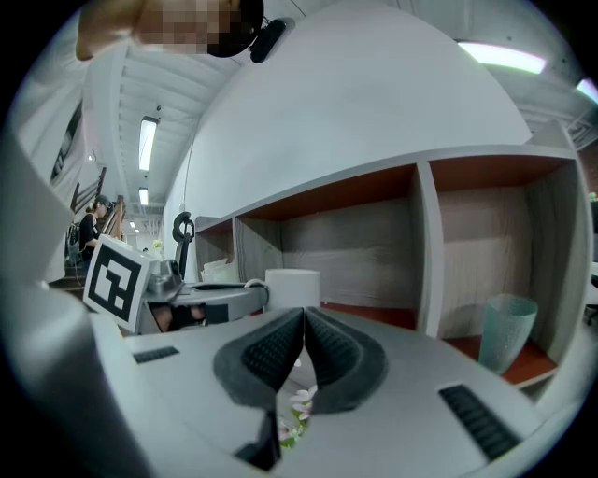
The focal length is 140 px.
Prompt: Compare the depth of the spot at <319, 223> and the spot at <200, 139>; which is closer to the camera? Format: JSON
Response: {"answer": "spot at <319, 223>"}

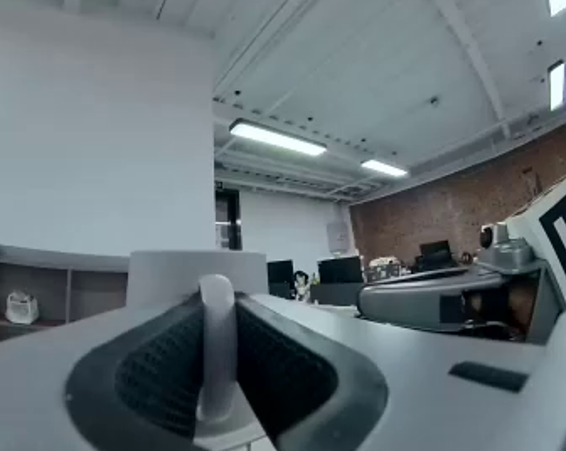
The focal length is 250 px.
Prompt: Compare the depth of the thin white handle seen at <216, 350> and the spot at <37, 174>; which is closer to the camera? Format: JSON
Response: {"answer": "thin white handle seen at <216, 350>"}

